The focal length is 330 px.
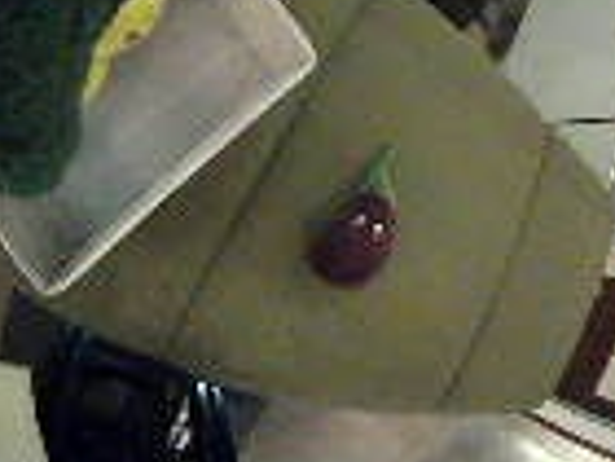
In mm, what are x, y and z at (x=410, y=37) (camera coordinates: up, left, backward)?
(327, -175, -475)

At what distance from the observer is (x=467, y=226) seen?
1.992 feet

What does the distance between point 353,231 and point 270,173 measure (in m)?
0.142

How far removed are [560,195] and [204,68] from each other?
2.831 feet

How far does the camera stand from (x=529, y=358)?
797mm

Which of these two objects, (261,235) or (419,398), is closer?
(261,235)

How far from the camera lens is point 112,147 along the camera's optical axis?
38.3 centimetres

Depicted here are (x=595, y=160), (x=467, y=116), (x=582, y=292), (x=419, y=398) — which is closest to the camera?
(x=467, y=116)

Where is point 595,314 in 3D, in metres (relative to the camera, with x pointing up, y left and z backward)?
(-0.661, -1.629, -1.551)

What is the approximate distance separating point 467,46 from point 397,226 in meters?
0.383

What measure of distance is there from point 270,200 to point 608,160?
2495mm

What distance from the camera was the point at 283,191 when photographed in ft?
1.574

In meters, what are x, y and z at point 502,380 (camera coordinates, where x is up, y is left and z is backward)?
(-0.432, -0.475, -0.775)

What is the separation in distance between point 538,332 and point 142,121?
1007mm

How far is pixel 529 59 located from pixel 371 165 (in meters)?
3.649

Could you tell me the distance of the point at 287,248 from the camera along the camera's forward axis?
50.3cm

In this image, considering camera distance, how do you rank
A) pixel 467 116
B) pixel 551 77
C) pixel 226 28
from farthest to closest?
pixel 551 77
pixel 467 116
pixel 226 28

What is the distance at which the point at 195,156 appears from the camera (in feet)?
1.035

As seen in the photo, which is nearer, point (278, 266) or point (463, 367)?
point (278, 266)

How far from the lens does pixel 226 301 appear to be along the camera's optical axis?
0.496 meters

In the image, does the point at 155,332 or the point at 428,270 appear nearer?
the point at 155,332

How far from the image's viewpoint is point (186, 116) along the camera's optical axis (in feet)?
1.309

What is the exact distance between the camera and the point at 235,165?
1.474 ft
